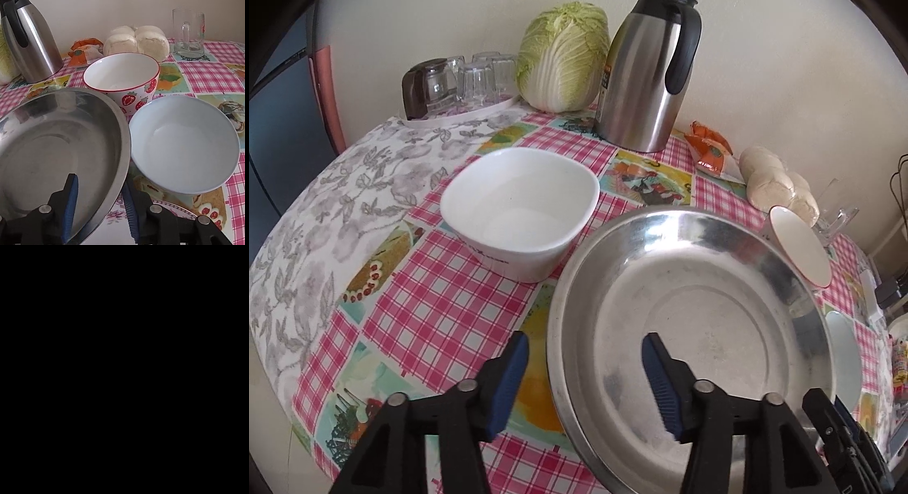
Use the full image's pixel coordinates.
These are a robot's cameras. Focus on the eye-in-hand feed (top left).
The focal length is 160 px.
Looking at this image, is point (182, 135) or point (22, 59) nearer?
point (182, 135)

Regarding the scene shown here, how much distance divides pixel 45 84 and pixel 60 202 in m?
0.36

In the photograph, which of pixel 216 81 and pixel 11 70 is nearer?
pixel 216 81

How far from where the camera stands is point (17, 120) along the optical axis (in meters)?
0.22

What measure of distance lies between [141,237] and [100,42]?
47.3cm

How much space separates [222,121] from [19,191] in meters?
0.24

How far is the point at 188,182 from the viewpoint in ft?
0.46

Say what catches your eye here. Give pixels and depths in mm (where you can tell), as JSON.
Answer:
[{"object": "pale blue bowl", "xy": [182, 145], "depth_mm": 174}, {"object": "strawberry bowl", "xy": [123, 81], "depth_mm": 295}, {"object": "steel thermos jug", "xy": [30, 38]}, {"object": "large steel plate", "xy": [46, 156], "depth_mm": 184}, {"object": "glass mug", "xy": [189, 33]}]

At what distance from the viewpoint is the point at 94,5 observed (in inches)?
16.71

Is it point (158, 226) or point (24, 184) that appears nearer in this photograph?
point (158, 226)

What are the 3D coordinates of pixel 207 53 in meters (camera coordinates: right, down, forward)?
(0.242, -0.194, 0.384)

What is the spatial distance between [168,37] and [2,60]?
543mm

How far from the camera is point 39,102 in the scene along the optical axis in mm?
224

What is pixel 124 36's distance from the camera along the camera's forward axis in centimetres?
31.8

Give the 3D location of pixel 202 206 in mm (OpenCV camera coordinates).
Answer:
(90, 86, 145)

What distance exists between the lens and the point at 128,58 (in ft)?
0.89

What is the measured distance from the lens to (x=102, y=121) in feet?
0.61

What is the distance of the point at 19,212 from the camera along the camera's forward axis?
5.25 inches
